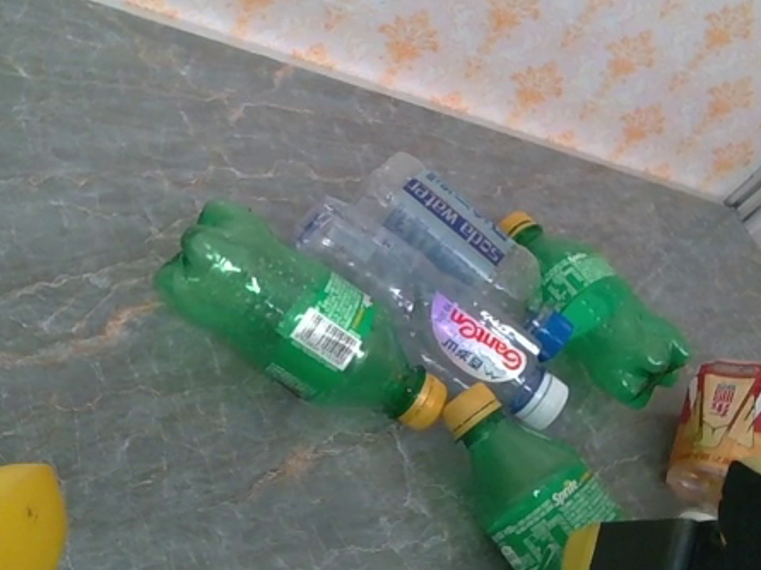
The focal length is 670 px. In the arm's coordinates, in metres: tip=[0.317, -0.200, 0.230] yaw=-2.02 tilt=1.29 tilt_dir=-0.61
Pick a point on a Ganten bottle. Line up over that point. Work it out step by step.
Ganten bottle: pixel (481, 341)
Spot straight below the gripper: below the picture
Error right in the picture ≈ 0.142 m
Error up in the picture ≈ 0.184 m
Picture right, in the arm's axes = (cos(yaw), sin(yaw)) = (cos(-2.02), sin(-2.02)) = (-0.434, -0.901)
Picture up, in the arm's axes = (-sin(yaw), cos(yaw)) = (0.901, -0.434)
Move = error right × picture right + error up × picture up = 0.142 × (-0.434, -0.901) + 0.184 × (0.901, -0.434) = (0.104, -0.208) m
New position = tip + move = (0.317, -0.200) + (0.104, -0.208) = (0.421, -0.408) m
Distance to move = √(0.104² + (-0.208)²) = 0.233 m
Already lined up (within 0.02 m)? 0.233 ≥ 0.02, so no
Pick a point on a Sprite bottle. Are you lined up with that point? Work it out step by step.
Sprite bottle: pixel (532, 504)
Spot straight below the gripper: below the picture
Error right in the picture ≈ 0.166 m
Error up in the picture ≈ 0.101 m
Picture right, in the arm's axes = (cos(yaw), sin(yaw)) = (cos(-2.02), sin(-2.02)) = (-0.434, -0.901)
Picture up, in the arm's axes = (-sin(yaw), cos(yaw)) = (0.901, -0.434)
Move = error right × picture right + error up × picture up = 0.166 × (-0.434, -0.901) + 0.101 × (0.901, -0.434) = (0.019, -0.193) m
New position = tip + move = (0.317, -0.200) + (0.019, -0.193) = (0.336, -0.393) m
Distance to move = √(0.019² + (-0.193)²) = 0.194 m
Lined up (within 0.02 m)? 0.194 ≥ 0.02, so no
